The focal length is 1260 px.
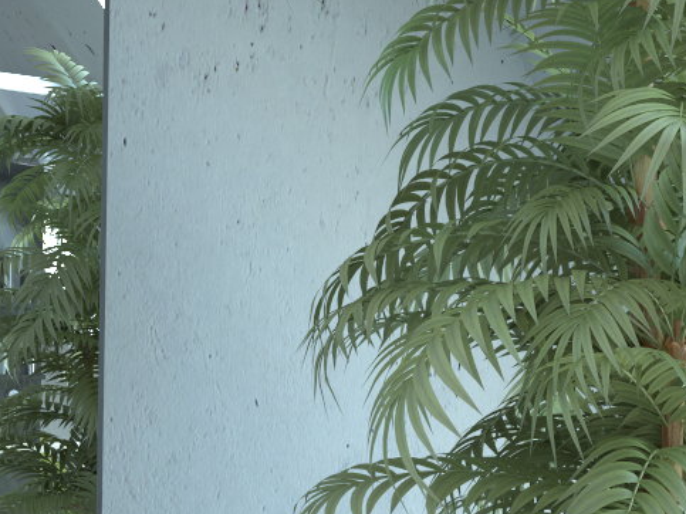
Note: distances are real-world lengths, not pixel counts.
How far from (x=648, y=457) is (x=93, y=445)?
1230mm

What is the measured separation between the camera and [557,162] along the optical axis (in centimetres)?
162

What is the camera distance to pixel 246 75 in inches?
95.6

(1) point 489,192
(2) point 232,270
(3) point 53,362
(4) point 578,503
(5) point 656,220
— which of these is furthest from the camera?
(2) point 232,270

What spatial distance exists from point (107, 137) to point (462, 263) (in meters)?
0.98

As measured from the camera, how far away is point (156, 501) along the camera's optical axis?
2.29 meters

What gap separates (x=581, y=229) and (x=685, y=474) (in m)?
0.34

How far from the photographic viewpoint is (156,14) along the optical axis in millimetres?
2355

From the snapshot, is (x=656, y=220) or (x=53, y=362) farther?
(x=53, y=362)

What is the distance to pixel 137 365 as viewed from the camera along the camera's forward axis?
2293 millimetres

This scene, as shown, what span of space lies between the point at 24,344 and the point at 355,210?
68cm

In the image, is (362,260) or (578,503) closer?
(578,503)

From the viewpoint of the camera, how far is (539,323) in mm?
1271

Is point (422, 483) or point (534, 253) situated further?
point (534, 253)

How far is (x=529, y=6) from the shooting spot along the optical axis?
66.6 inches

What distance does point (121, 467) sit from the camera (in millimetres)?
2266

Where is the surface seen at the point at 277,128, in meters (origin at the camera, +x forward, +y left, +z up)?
(2.45, 0.12, 0.24)

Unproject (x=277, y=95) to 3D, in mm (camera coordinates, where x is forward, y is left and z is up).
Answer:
(2455, 120, 303)

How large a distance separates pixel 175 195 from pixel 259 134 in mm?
207

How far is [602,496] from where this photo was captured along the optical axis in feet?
4.06

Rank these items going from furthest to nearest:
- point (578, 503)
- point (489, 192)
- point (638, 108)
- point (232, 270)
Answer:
point (232, 270), point (489, 192), point (578, 503), point (638, 108)

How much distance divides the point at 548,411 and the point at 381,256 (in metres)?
0.28

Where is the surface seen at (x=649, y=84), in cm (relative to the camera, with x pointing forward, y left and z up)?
(146, -36, 20)
